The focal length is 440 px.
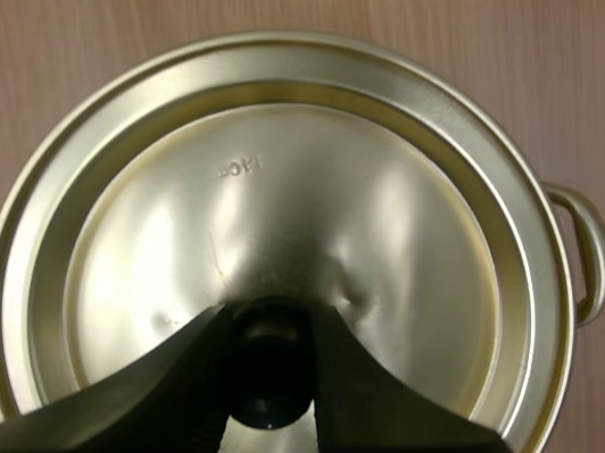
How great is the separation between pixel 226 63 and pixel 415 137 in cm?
6.5

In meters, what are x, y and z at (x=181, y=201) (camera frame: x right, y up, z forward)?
(-0.039, 0.008, 0.144)

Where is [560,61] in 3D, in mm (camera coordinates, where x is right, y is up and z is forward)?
(135, 86, 221)

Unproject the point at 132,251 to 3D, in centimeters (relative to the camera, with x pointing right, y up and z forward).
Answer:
(-5.5, -0.8, 14.6)

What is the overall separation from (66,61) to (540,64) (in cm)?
23.8

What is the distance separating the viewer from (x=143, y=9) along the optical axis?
0.211 metres

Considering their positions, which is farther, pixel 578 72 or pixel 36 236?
pixel 578 72

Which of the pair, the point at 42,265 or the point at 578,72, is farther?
the point at 578,72

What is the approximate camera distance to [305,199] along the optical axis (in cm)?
14.3

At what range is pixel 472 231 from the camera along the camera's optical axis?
0.144 m

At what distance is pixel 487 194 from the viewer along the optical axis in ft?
0.460

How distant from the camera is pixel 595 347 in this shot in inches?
9.33

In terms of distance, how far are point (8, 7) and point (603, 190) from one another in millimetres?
313

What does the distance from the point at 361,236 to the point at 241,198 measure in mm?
41

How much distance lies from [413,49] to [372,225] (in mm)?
121

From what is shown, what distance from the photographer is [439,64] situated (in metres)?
0.219

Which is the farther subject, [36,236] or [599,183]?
[599,183]

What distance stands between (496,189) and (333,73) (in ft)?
0.210

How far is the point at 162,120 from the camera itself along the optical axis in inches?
5.57

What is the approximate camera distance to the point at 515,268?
0.141m

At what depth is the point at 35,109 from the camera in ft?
0.704
